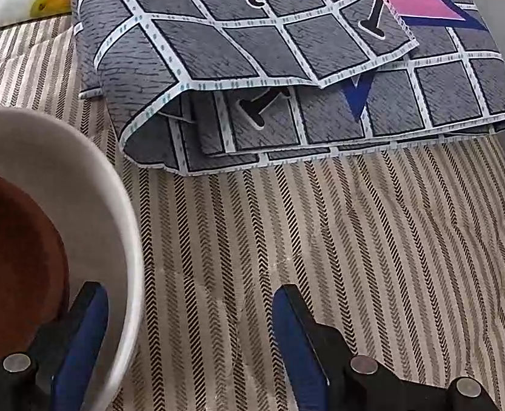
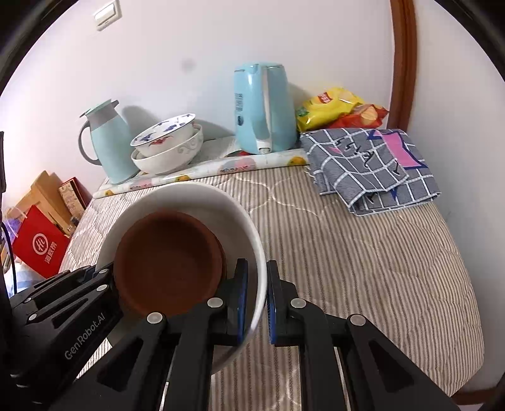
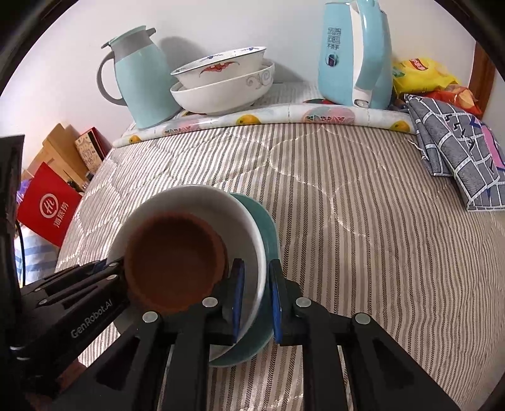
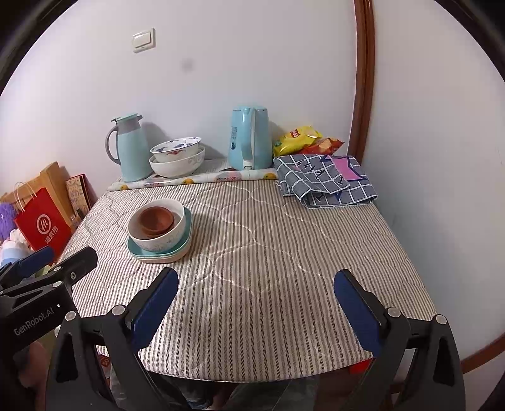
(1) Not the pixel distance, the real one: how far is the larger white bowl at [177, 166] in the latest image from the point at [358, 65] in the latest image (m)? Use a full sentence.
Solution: The distance from the larger white bowl at [177, 166] in the latest image to the point at [358, 65] in the latest image is 0.751 m.
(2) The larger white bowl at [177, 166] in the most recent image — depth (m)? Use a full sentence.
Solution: The larger white bowl at [177, 166] in the most recent image lies at roughly 0.533 m from the camera.
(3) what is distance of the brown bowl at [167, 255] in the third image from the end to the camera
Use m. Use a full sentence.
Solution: The z-distance from the camera to the brown bowl at [167, 255] in the third image from the end is 0.116 m.
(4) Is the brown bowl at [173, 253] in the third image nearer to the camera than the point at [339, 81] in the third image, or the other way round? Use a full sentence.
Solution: Of the point at [339, 81] in the third image and the brown bowl at [173, 253] in the third image, the one in front from the camera's view is the brown bowl at [173, 253] in the third image.
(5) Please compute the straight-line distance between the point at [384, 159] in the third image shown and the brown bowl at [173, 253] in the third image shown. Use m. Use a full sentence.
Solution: distance from the point at [384, 159] in the third image shown to the brown bowl at [173, 253] in the third image shown is roughly 0.263 m
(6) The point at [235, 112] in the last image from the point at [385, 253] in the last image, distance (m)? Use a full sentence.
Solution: The point at [235, 112] in the last image and the point at [385, 253] in the last image sit about 0.557 m from each other.
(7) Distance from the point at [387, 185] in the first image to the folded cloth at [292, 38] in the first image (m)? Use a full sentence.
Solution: The actual distance between the folded cloth at [292, 38] in the first image and the point at [387, 185] in the first image is close to 0.090 m.
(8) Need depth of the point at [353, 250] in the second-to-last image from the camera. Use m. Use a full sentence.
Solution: The point at [353, 250] in the second-to-last image lies at roughly 0.164 m from the camera.
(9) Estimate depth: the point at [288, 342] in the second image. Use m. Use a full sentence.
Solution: From where the picture was taken, the point at [288, 342] in the second image is about 0.064 m away.
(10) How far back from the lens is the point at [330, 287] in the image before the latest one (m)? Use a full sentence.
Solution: Relative to the camera, the point at [330, 287] in the image before the latest one sits at a depth of 0.151 m.
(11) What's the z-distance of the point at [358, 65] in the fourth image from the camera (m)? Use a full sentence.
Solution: Looking through the camera, the point at [358, 65] in the fourth image is about 0.492 m away.
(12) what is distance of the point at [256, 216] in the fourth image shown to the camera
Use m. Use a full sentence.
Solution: The point at [256, 216] in the fourth image shown appears at a camera distance of 0.449 m.
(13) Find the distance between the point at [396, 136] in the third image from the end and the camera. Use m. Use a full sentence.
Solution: The point at [396, 136] in the third image from the end sits 0.322 m from the camera.
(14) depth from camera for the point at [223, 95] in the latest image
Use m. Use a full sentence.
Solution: The point at [223, 95] in the latest image lies at roughly 0.584 m from the camera.
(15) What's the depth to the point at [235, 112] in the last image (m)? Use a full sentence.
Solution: The distance between the lens and the point at [235, 112] in the last image is 0.533 m.
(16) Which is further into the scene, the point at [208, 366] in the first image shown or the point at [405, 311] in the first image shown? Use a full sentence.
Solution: For the point at [208, 366] in the first image shown versus the point at [405, 311] in the first image shown, the deeper object is the point at [405, 311] in the first image shown.
